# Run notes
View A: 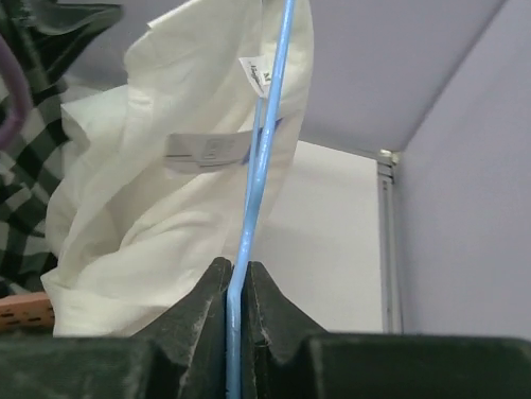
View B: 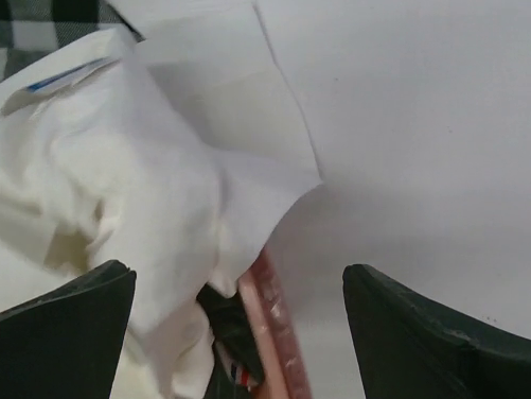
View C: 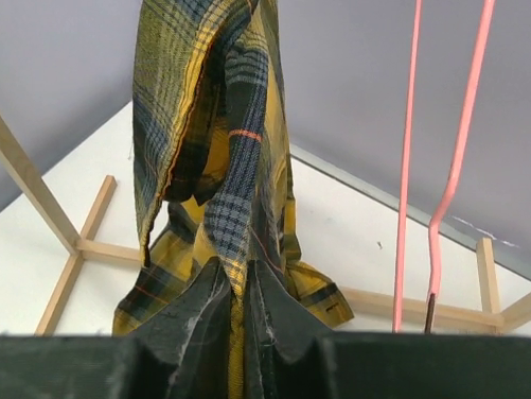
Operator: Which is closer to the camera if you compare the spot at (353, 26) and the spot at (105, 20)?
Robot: the spot at (353, 26)
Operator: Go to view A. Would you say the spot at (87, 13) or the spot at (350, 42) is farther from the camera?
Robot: the spot at (350, 42)
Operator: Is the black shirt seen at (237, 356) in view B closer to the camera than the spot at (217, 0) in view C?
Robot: nope
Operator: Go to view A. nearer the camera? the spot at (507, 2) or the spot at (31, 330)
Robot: the spot at (31, 330)
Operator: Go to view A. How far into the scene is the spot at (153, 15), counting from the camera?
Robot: around 733 mm
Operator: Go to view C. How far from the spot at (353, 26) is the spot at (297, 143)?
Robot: around 259 mm
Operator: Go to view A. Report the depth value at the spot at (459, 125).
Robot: around 704 mm
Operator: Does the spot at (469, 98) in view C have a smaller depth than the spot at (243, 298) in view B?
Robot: nope
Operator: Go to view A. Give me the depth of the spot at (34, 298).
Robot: around 417 mm
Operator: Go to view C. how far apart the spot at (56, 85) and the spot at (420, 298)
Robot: around 663 mm
